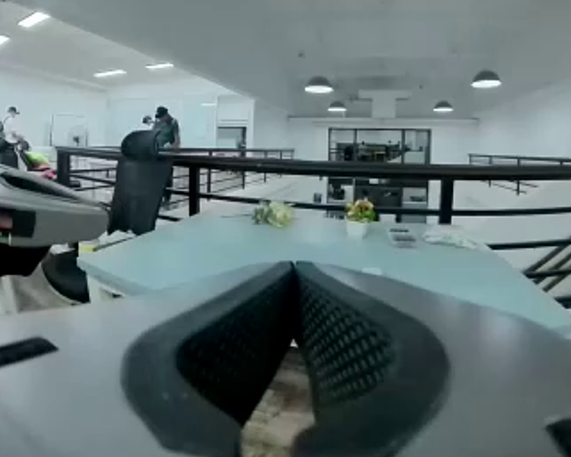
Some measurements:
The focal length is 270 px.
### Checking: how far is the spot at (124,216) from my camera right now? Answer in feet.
4.9 feet.

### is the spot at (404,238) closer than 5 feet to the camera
Yes.

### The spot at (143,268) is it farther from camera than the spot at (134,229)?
No.

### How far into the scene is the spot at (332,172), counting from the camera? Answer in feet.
4.4 feet.

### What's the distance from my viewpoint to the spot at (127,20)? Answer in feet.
7.4 feet.

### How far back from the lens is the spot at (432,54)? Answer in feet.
13.6 feet.

